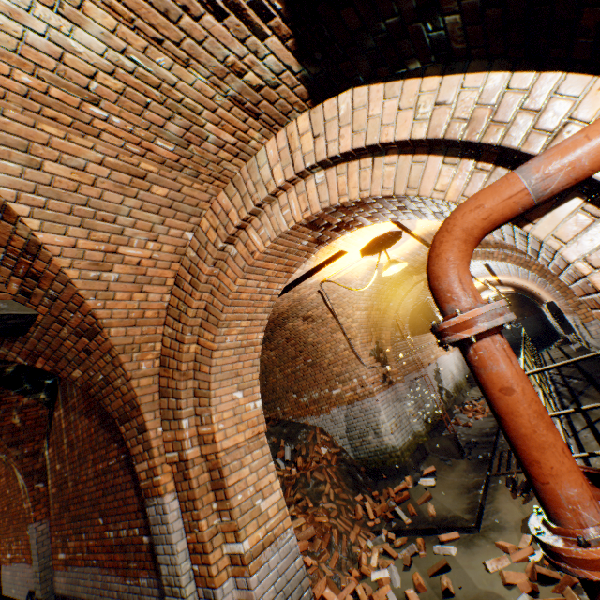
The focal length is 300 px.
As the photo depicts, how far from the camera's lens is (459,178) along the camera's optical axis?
1.75 metres

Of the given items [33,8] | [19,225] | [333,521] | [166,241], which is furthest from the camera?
[333,521]

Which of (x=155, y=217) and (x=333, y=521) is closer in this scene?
(x=155, y=217)

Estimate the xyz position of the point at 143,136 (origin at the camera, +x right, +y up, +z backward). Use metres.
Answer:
(-1.13, 1.19, -2.18)

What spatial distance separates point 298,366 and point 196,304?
226 inches

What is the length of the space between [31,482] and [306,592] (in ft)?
19.8

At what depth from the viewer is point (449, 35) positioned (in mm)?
1566

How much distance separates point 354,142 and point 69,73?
5.63ft

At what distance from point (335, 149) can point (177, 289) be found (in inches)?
83.2

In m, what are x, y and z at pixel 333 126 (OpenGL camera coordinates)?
(0.23, 1.22, -2.11)

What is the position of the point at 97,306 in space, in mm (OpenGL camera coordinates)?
(-1889, -57, -2805)

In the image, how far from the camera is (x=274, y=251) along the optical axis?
2814mm

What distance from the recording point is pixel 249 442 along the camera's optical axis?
332 cm

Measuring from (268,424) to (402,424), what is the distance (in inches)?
139

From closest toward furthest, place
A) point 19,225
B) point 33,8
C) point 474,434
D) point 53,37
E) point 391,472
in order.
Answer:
point 33,8 < point 53,37 < point 19,225 < point 391,472 < point 474,434

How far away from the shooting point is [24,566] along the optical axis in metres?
6.73

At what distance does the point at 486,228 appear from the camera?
4.98 ft

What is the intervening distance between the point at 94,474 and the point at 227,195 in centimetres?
484

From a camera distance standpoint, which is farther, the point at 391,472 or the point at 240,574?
the point at 391,472

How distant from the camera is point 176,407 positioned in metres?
3.16

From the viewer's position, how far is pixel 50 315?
9.69ft

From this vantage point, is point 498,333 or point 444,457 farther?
point 444,457

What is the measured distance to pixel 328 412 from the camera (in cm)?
810
